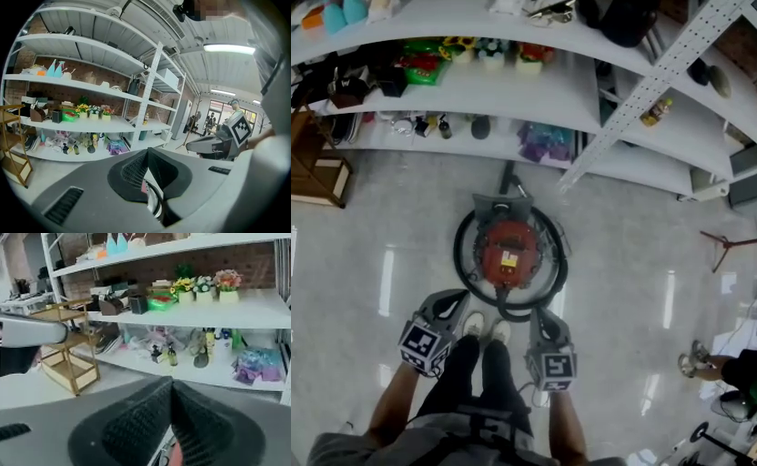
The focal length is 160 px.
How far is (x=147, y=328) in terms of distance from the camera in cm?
167.2

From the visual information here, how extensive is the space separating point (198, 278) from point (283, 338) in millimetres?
922

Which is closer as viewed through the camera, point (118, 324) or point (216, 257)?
point (216, 257)

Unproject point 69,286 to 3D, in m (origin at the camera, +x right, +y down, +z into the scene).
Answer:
(-1.256, -0.946, 2.417)

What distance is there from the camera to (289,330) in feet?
3.436

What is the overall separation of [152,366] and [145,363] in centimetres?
7.6

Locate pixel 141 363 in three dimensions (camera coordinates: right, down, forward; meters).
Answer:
(-0.035, 0.114, 1.370)

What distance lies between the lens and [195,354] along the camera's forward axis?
1.244 meters

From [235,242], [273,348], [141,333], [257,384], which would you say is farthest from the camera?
[141,333]

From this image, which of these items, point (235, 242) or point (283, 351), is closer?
point (235, 242)

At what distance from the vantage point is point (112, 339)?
165.7cm

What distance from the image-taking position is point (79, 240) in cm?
183.4

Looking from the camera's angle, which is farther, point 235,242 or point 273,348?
point 273,348

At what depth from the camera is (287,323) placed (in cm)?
59.1

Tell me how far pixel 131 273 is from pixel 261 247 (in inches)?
52.24

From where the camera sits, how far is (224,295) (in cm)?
90.1

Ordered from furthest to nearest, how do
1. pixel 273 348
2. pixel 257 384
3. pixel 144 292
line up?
pixel 144 292 → pixel 273 348 → pixel 257 384

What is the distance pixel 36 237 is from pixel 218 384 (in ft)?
9.010

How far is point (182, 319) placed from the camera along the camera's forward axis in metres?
0.903

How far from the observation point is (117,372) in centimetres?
164.4

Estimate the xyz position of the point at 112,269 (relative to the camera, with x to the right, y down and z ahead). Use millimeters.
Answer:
(-427, -923, 1793)

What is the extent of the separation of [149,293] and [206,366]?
0.754 meters

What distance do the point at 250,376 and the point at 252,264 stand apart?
0.871m
